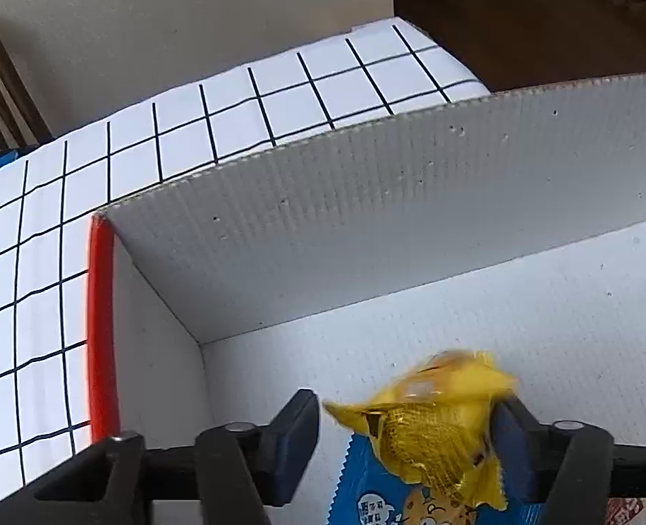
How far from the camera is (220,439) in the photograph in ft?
0.336

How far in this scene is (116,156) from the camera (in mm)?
352

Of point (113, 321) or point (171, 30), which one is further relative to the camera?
point (171, 30)

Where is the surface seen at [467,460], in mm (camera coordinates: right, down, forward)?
(39, 55, 135)

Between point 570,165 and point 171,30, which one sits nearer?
point 570,165

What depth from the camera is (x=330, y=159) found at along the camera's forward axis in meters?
0.180

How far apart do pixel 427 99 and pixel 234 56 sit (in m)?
0.882

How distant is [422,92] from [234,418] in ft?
0.775

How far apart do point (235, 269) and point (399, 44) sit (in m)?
0.244

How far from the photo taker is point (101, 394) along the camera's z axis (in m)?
0.139

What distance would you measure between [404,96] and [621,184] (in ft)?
0.532

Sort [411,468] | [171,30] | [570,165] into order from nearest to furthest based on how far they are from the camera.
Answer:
[411,468] → [570,165] → [171,30]

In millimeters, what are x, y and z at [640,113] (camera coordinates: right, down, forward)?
(130, -64, 186)

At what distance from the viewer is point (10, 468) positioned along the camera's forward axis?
24.1cm

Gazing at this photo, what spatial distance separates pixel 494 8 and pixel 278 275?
1.823 metres

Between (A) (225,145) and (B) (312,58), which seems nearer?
(A) (225,145)

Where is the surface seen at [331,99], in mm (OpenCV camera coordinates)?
(4, -109, 345)

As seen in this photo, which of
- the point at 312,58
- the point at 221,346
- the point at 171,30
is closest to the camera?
the point at 221,346

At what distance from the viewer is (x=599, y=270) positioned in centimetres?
24.5

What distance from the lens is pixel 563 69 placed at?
1441 millimetres

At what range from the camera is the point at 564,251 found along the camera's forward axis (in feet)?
0.832

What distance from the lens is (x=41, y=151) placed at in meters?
0.374

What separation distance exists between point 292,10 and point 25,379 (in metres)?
1.002
